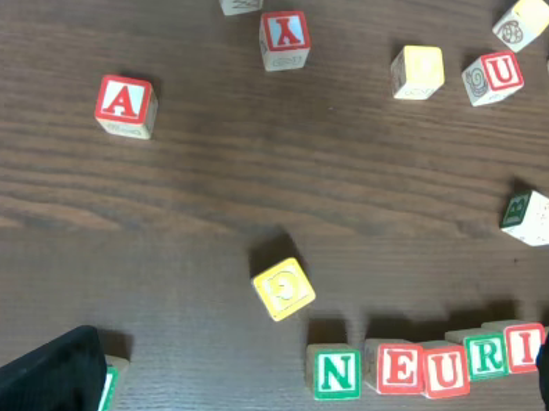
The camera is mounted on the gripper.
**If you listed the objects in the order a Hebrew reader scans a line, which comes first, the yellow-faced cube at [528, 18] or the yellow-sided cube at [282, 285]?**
The yellow-faced cube.

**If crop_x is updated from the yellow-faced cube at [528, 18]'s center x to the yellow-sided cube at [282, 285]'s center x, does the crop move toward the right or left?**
Left.

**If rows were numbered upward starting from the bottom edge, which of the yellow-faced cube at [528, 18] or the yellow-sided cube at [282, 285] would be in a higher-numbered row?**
The yellow-faced cube.

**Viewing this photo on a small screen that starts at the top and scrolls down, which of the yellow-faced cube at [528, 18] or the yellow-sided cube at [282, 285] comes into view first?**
The yellow-faced cube.

